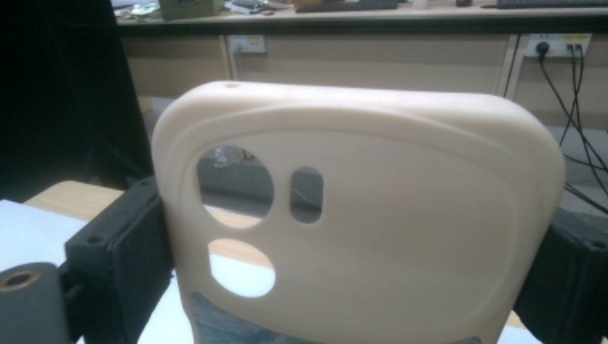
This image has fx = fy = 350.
Which is closer to the camera if you compare the point at (x=104, y=148) and the point at (x=439, y=228)?
Answer: point at (x=439, y=228)
Give the depth of the cream phone case at (x=368, y=220) relative to the camera. In inches, please. Just the number.
Answer: 2.8
Given the point at (x=346, y=309) and the point at (x=588, y=98), return the one closer to the camera.
Answer: point at (x=346, y=309)
What depth does the camera see the point at (x=508, y=146) at, in inches? Just the number.
Answer: 2.5
the depth at the point at (x=306, y=2), in inches? Just the number.
Answer: 66.6
Would you say the point at (x=586, y=39) sits under 78 inches away from the camera? Reply YES or NO.
Answer: YES
What is the direct line distance between the cream phone case at (x=368, y=220) and the point at (x=346, y=309), in inches? Just the number.
Answer: 0.9
Tell me the distance between the point at (x=104, y=148) and the point at (x=306, y=2). In inches, please. Just the number.
Answer: 45.7
